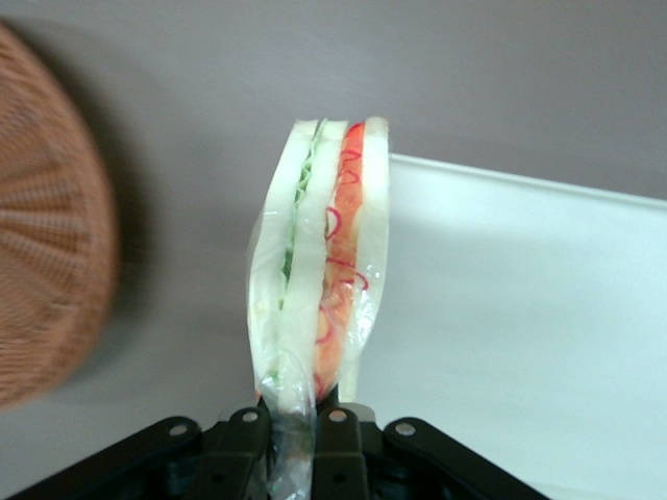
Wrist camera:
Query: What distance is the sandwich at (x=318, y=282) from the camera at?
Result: roughly 0.145 meters
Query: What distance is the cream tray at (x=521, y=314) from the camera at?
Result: roughly 0.305 meters
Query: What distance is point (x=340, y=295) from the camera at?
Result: roughly 0.144 meters
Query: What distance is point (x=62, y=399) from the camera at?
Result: roughly 0.345 meters
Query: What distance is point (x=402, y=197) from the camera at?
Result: roughly 0.288 meters
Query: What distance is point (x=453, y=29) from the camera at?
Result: roughly 0.262 meters
